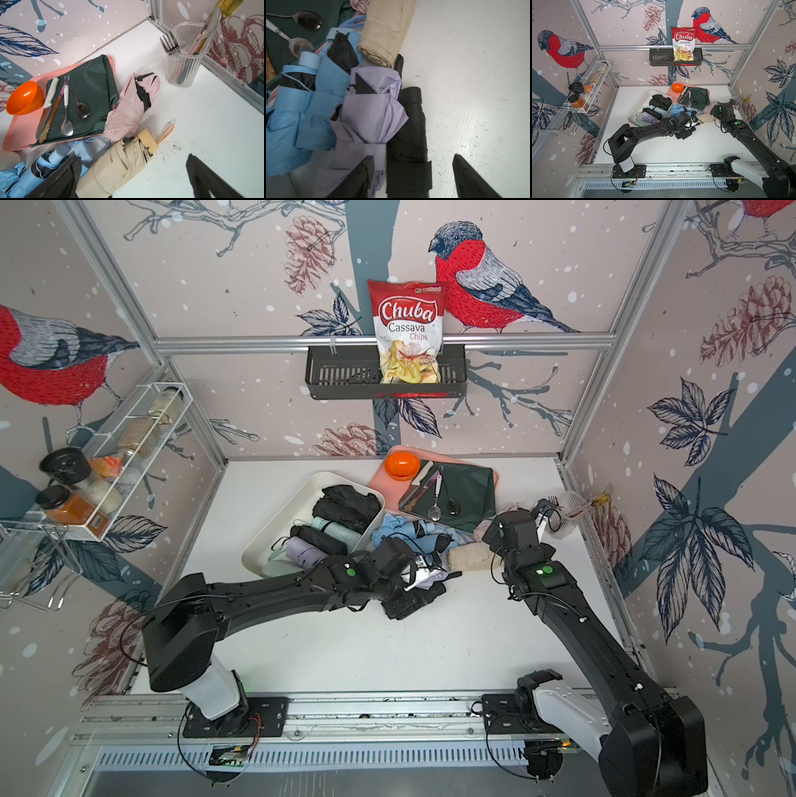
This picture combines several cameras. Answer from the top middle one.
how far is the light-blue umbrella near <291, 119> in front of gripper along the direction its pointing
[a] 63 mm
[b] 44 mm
a
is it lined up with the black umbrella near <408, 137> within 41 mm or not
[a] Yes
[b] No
a
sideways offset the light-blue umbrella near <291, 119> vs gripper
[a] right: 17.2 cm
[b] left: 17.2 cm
b
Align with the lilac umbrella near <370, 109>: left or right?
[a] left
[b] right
a
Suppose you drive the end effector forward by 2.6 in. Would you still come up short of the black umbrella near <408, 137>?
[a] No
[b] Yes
a
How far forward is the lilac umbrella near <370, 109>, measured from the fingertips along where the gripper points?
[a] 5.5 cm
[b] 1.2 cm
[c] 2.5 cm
a
